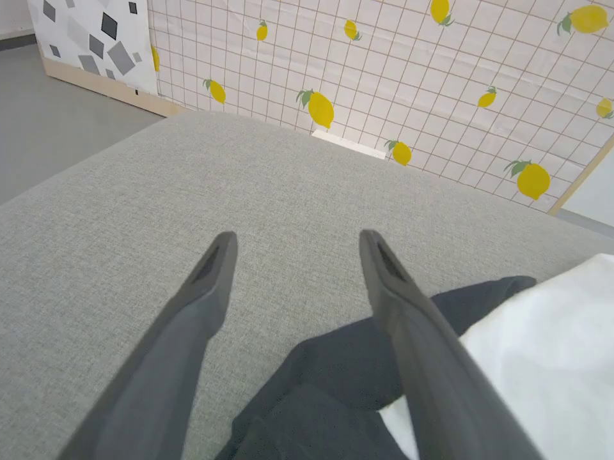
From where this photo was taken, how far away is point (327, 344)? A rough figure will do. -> The distance from the camera to point (327, 344) is 20 cm.
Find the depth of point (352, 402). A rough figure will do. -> In camera coordinates, point (352, 402) has a depth of 18 cm.
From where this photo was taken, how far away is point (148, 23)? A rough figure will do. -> In camera coordinates, point (148, 23) has a depth of 87 cm.
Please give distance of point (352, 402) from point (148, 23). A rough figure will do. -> The Euclidean distance from point (352, 402) to point (148, 23) measures 112 cm.
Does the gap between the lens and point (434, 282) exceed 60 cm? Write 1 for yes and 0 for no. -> 0
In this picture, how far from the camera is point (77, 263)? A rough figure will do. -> The distance from the camera to point (77, 263) is 21 cm.
